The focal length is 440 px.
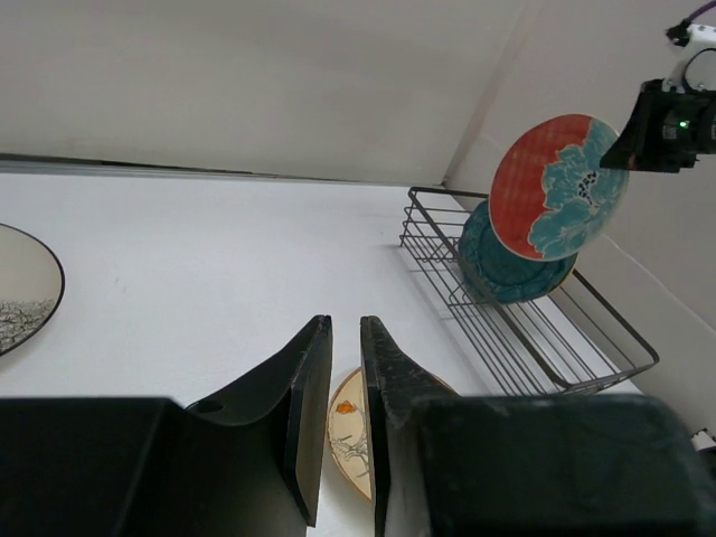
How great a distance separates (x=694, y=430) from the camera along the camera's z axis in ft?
2.45

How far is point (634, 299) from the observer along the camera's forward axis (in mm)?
805

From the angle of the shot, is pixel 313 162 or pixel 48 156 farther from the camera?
pixel 313 162

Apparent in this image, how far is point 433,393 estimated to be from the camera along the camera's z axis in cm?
8.1

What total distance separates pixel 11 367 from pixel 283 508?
1.487 ft

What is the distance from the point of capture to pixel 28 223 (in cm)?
52.6

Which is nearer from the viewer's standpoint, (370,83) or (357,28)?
(357,28)

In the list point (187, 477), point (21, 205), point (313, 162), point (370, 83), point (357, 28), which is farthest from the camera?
point (313, 162)

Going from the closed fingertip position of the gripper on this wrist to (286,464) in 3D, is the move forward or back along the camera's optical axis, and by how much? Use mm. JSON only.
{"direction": "back", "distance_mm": 76}

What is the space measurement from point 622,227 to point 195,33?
0.79m

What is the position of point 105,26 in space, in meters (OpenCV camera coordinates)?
(-0.327, -0.318, 0.554)

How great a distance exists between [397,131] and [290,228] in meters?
0.37

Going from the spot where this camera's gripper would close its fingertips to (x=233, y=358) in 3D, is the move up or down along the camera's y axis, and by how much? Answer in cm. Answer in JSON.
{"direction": "down", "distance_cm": 7.9}

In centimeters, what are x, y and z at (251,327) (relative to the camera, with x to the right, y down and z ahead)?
(-13.5, 6.4, 53.8)

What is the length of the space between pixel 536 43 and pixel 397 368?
1.00 metres

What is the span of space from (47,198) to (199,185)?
0.694 feet

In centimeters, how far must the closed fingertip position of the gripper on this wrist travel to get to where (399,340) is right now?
48.0

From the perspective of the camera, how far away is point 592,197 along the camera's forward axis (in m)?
0.59

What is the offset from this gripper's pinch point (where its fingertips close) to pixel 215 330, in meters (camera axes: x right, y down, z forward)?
(-0.166, 0.049, 0.365)

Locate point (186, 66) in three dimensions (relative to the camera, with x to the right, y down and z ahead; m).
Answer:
(-0.256, -0.305, 0.635)

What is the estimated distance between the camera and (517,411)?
0.109 feet

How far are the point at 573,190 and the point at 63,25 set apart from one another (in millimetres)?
693

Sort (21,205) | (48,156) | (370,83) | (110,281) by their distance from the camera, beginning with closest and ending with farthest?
(110,281) < (21,205) < (48,156) < (370,83)

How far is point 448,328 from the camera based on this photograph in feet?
2.23

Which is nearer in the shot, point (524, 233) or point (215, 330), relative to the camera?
point (215, 330)

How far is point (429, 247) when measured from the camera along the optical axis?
2.724 ft

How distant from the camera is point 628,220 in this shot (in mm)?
803
